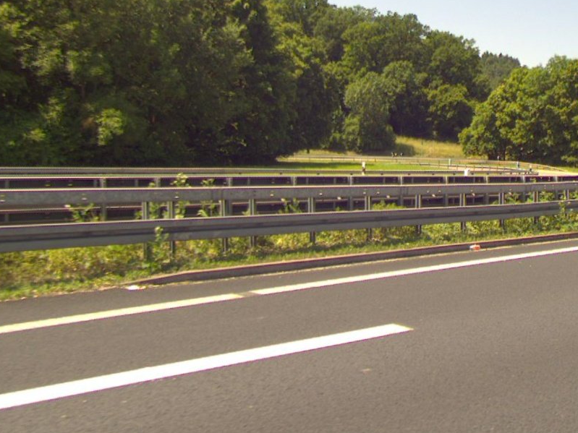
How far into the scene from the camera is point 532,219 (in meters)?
16.2

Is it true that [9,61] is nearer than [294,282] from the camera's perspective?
No

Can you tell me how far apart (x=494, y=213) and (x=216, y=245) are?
20.3 feet

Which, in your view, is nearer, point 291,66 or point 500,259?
point 500,259

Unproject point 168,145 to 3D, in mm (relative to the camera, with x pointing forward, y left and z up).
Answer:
(46215, 7460, 4338)

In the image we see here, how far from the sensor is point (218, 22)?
50.5m

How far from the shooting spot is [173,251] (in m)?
10.9

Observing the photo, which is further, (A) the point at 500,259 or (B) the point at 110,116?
(B) the point at 110,116

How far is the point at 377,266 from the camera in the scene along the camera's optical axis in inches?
433

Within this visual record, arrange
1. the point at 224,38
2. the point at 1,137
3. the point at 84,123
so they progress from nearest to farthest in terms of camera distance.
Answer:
the point at 1,137, the point at 84,123, the point at 224,38

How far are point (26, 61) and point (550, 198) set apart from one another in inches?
1209

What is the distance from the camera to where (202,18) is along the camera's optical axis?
45.5 metres

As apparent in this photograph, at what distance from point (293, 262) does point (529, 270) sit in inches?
140

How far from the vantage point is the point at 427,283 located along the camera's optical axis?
9.32 metres

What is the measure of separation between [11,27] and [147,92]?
298 inches

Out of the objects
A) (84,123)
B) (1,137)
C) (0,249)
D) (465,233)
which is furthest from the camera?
(84,123)

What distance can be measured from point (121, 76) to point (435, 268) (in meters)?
35.8

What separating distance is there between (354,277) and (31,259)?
183 inches

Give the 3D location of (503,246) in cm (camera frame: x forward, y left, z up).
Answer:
(1400, -430, -59)

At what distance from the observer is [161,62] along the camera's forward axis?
4109cm

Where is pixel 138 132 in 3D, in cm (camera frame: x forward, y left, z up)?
(4039, 810, 447)

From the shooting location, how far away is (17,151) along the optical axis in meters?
36.8

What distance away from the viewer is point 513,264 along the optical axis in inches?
433
